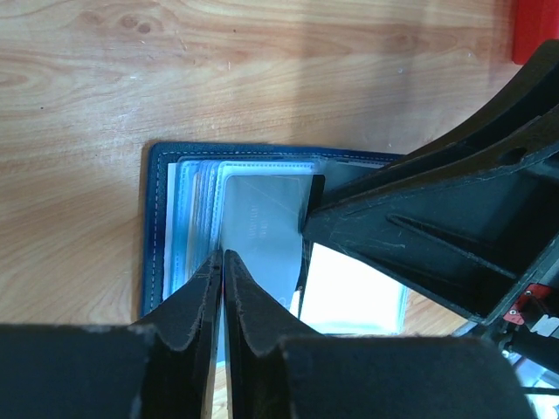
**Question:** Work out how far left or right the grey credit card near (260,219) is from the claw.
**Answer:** Right by 17 mm

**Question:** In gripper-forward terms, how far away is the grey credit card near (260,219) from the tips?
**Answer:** About 18 mm

